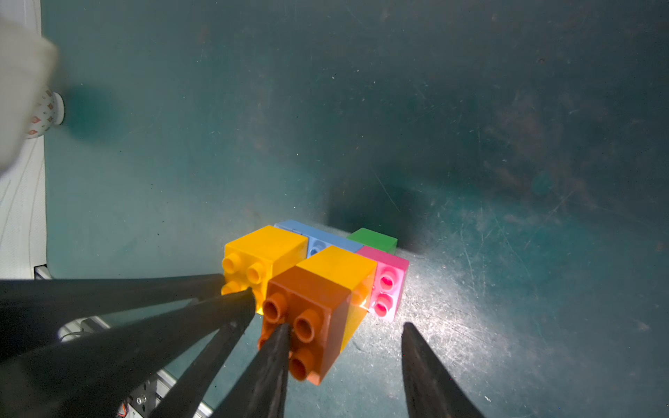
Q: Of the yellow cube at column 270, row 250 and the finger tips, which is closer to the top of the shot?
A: The yellow cube at column 270, row 250
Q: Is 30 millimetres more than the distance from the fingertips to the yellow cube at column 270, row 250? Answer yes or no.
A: No
